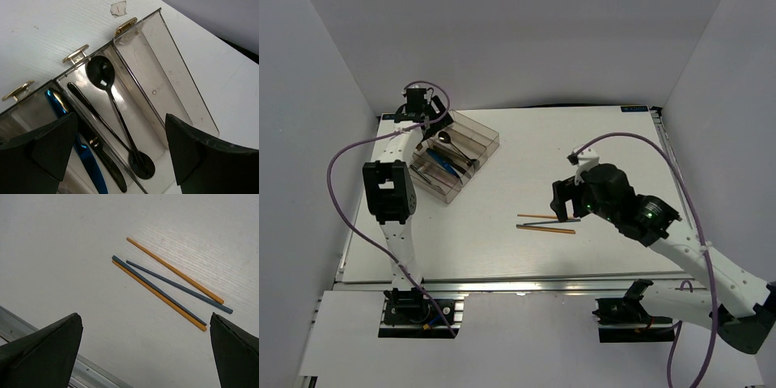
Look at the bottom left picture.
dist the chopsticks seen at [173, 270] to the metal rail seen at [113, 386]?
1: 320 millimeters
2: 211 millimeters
2
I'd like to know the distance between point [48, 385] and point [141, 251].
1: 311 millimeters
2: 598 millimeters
1
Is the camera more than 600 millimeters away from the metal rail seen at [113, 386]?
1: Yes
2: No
2
